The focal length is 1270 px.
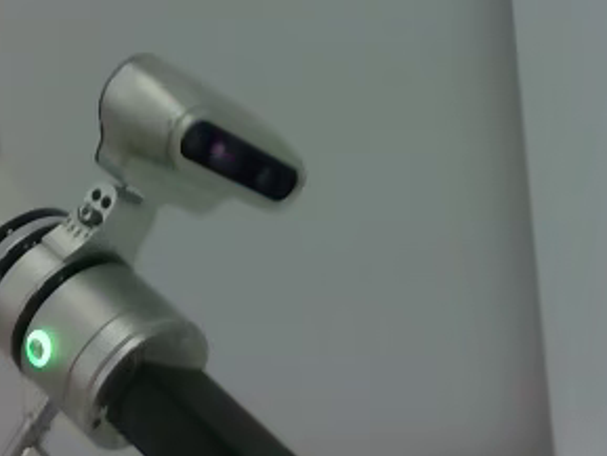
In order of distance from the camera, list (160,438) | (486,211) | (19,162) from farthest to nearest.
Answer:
(486,211) → (19,162) → (160,438)

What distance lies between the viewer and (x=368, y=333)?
94.0cm

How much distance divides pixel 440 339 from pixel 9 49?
0.386 meters

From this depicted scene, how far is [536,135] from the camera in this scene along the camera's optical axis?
3.092 feet

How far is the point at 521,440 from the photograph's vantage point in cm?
100.1

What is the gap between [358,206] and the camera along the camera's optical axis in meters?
0.925

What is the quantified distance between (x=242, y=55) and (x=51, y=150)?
0.483ft

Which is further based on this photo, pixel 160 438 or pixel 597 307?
pixel 597 307

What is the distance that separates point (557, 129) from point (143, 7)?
0.308 meters

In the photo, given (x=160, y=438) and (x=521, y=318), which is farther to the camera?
(x=521, y=318)

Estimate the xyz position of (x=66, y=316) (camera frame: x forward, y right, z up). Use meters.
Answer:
(0.534, -0.099, -0.037)

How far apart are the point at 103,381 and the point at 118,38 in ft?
1.215

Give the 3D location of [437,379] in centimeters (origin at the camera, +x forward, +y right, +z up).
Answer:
(96.8, 10.2, -11.5)

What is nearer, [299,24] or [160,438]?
[160,438]

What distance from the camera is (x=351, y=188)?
36.26 inches

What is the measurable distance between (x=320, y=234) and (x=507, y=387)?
0.205 m

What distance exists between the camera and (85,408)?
1.720 feet

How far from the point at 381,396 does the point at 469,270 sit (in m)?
0.118

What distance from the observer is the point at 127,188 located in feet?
1.939

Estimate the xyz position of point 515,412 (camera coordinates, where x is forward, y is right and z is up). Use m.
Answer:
(0.998, 0.166, -0.144)

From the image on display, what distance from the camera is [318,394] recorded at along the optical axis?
0.927 metres

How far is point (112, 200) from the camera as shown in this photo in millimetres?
578

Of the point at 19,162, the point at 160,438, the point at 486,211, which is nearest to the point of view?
the point at 160,438
